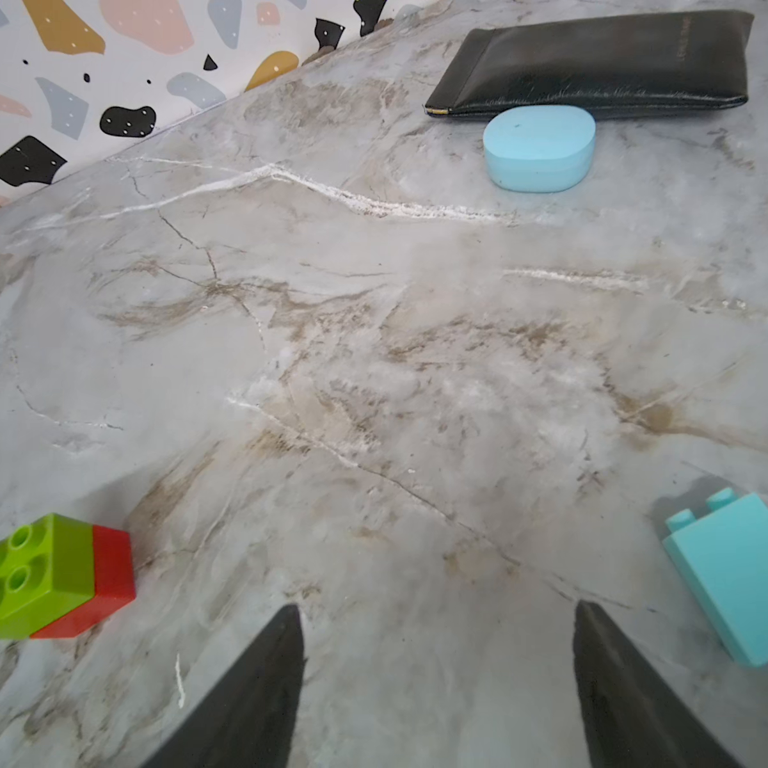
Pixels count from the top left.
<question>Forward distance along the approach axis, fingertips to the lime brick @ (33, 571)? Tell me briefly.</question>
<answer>0.052 meters in the pointing direction.</answer>
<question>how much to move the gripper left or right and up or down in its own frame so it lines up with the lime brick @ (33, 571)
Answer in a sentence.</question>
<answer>It's 0.154 meters to the left and 0.045 meters down in the gripper's frame.</answer>
